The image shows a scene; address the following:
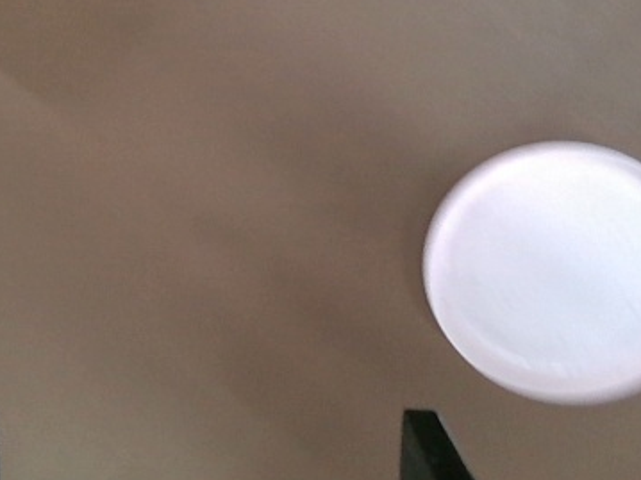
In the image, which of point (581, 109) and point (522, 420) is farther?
point (522, 420)

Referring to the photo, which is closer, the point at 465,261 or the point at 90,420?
the point at 465,261

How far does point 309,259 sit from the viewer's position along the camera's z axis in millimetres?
560

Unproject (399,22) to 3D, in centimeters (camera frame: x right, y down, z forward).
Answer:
(5.7, -15.9, 50.0)

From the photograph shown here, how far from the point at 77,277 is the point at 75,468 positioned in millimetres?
192

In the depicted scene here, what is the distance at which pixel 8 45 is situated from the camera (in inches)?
22.07

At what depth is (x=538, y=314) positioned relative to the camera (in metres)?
0.535

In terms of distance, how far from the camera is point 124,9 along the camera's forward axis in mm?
534

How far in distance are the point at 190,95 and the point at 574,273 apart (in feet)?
1.048

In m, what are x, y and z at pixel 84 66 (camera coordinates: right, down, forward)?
(-0.197, -0.145, 0.553)

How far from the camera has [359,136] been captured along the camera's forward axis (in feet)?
1.728

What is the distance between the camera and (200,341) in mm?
597

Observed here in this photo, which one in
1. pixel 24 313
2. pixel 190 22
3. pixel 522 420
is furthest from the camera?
pixel 24 313

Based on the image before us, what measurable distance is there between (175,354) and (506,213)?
29.9 cm

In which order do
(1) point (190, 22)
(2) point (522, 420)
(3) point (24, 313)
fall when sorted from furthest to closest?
(3) point (24, 313) → (2) point (522, 420) → (1) point (190, 22)

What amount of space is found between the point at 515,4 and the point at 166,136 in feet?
0.928

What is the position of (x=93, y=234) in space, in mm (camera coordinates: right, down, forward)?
(-198, -5, 591)

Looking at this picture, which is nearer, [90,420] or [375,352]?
[375,352]

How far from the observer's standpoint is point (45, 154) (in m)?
0.580

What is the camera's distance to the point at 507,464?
574 mm

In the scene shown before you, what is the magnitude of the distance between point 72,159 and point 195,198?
117 mm

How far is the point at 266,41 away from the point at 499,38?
17.0cm

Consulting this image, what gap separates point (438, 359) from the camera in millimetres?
562
